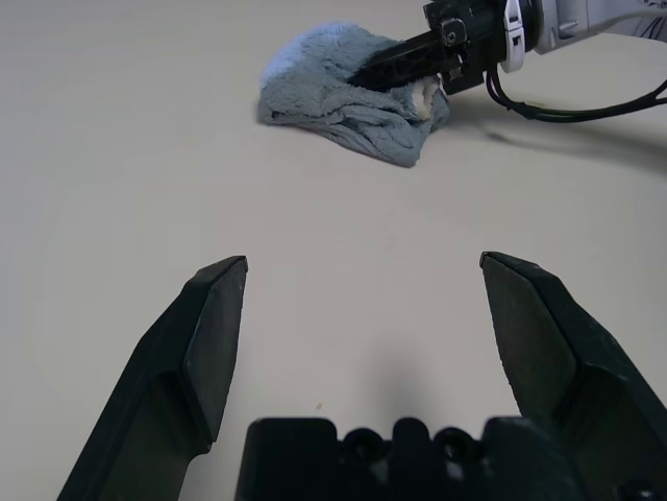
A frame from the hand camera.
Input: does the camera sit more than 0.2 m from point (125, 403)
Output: No.
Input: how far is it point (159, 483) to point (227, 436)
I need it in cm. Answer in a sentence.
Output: As the crow flies, point (159, 483) to point (227, 436) is 8.0 cm.
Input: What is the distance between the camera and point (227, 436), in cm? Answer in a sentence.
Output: Point (227, 436) is at a depth of 14.9 cm.
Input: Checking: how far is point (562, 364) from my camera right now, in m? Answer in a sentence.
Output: The camera is separated from point (562, 364) by 0.078 m.
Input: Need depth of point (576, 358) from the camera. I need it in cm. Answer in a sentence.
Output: Point (576, 358) lies at roughly 7.4 cm from the camera.
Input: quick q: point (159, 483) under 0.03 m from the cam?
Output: No.
